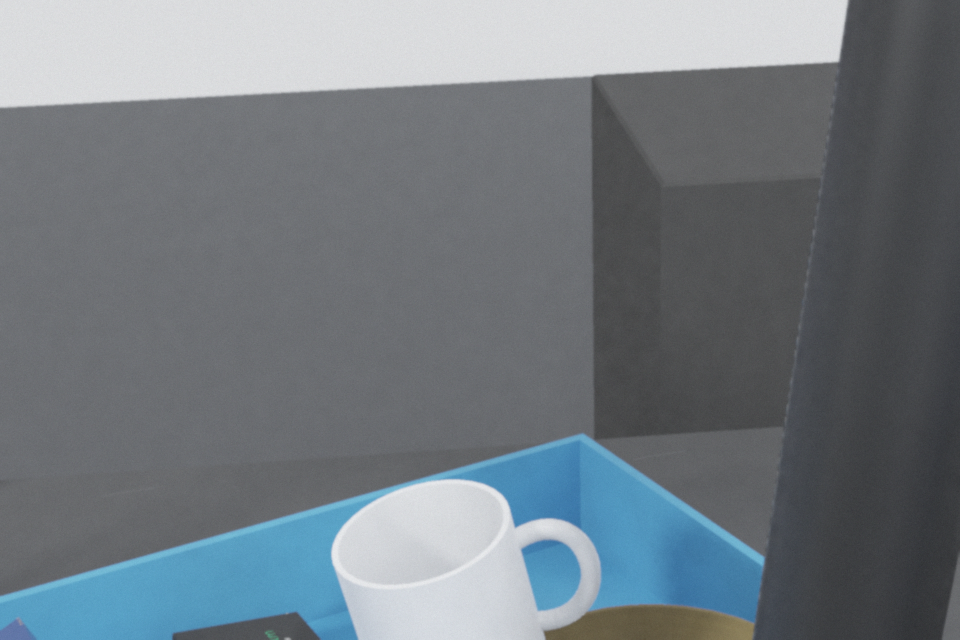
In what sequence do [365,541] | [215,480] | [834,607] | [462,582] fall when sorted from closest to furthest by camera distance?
[834,607] → [462,582] → [365,541] → [215,480]

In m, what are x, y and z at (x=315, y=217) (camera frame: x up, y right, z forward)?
(0.242, -0.389, 3.937)

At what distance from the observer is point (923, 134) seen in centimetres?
39.9

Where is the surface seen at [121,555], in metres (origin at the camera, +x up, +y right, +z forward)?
(-0.157, -0.238, 1.109)

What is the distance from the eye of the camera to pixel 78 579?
0.934 m

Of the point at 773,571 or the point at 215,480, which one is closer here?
the point at 773,571

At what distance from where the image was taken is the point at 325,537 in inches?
39.55

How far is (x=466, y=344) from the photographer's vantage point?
10.445 ft

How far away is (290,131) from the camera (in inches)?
183.48

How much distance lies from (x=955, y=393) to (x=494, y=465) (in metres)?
0.640

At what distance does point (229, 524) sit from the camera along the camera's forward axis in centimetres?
114.3

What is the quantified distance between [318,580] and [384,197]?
3089 mm

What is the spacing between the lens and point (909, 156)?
1.318 feet

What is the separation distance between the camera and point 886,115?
1.319ft

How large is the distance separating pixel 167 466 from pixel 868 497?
2396mm

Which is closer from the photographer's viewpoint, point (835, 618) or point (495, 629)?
point (835, 618)

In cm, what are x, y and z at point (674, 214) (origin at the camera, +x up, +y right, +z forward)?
(10.8, 19.9, 170.2)

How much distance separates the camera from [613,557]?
42.16 inches

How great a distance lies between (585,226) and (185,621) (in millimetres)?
2892

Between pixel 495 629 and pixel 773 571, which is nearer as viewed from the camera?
pixel 773 571

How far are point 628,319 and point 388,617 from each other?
3.907 feet

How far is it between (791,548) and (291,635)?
0.549m

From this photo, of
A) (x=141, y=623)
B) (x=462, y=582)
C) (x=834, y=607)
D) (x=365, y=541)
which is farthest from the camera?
(x=141, y=623)
